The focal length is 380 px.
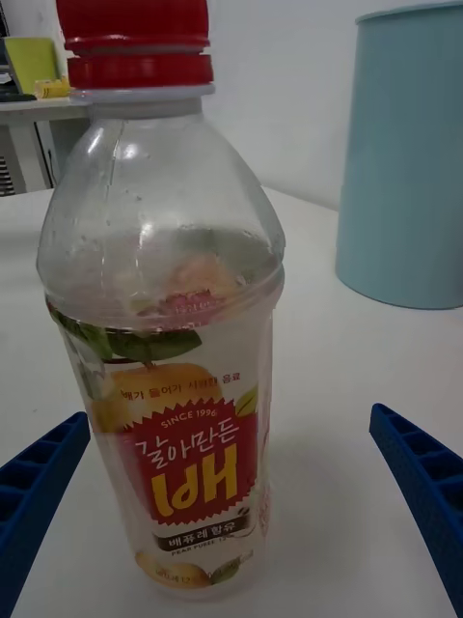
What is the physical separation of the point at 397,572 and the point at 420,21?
1.050ft

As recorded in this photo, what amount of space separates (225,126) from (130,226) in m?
0.774

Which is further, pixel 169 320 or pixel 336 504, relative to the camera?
pixel 336 504

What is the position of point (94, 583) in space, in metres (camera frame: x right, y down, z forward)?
(-0.059, 0.120, 0.166)

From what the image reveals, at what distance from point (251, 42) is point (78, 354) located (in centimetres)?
70.9

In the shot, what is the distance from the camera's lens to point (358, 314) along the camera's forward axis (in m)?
0.339

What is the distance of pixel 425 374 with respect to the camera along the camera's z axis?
271 millimetres

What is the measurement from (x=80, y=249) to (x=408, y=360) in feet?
0.876

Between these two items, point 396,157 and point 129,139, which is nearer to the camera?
point 129,139

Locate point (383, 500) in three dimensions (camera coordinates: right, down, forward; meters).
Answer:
(0.080, 0.097, 0.193)

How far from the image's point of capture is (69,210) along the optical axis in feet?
0.277

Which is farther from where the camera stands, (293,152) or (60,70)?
(60,70)

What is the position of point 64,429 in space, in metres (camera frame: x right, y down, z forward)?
(-0.055, 0.039, 0.126)

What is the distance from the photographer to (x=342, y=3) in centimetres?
47.2

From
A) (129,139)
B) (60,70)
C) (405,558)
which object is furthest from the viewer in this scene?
(60,70)

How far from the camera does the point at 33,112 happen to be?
1316 mm

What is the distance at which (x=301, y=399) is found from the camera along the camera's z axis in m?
0.255

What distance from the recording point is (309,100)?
0.564m

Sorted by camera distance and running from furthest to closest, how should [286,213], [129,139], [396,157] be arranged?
1. [286,213]
2. [396,157]
3. [129,139]

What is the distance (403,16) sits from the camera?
25.2 cm

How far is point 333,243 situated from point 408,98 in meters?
0.216

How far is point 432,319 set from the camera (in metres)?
0.329
